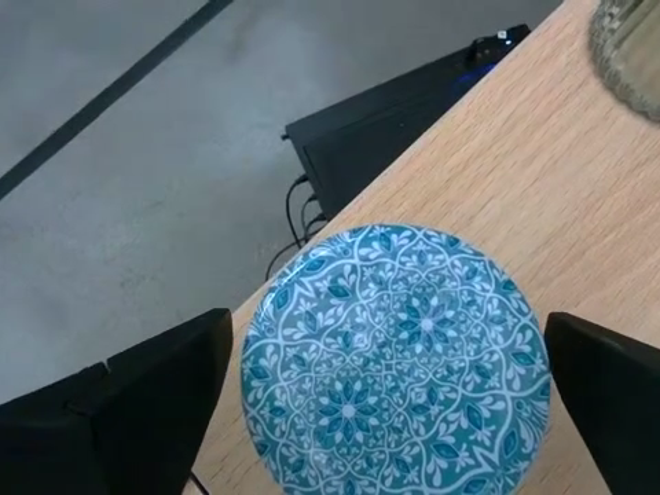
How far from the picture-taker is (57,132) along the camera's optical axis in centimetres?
145.1

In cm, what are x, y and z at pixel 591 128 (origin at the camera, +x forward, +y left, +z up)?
(13.8, -8.3, 3.8)

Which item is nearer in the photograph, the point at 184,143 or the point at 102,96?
the point at 184,143

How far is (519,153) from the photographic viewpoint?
13.9 centimetres

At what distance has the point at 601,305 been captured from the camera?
120 millimetres

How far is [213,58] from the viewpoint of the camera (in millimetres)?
1455

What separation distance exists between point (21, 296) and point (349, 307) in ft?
4.87

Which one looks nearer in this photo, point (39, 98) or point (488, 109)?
point (488, 109)

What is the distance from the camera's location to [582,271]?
12.4 cm

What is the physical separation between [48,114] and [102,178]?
34.3 centimetres

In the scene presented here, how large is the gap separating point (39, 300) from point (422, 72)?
3.899 feet

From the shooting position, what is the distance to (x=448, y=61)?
2.432 feet

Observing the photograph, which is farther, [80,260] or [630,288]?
[80,260]

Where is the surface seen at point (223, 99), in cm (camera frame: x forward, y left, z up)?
(139.3, 32.9, 45.8)

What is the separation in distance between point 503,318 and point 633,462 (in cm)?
3.3

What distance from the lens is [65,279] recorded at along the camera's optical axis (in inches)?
50.14

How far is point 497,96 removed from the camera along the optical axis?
14.6 cm

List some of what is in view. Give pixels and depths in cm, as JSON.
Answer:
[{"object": "blue patterned holder", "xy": [398, 360], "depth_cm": 8.3}]
